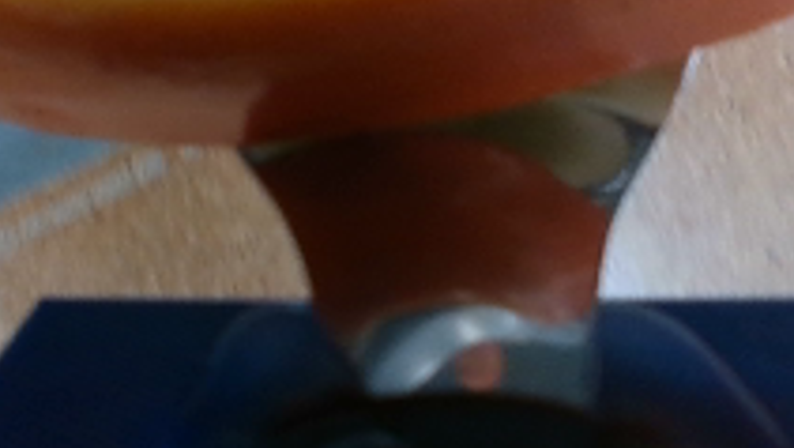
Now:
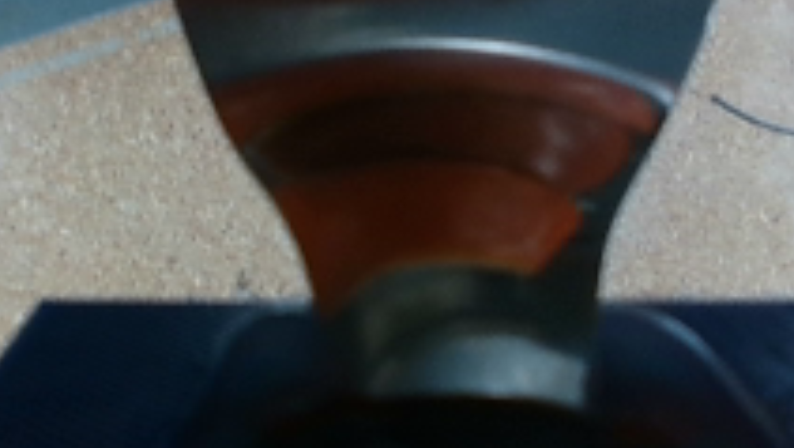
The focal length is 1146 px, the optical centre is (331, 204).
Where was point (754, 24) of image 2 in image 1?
out of view
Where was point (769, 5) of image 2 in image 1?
out of view
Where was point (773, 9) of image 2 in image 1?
out of view
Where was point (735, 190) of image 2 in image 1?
out of view
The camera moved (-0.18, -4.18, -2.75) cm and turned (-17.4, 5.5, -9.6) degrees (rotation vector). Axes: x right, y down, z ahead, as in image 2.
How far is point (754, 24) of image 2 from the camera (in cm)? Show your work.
Match in image 1: out of view, so can't triangulate
Depth ≈ 29.0 cm
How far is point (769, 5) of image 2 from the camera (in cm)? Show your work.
Match in image 1: out of view, so can't triangulate
Depth ≈ 28.9 cm
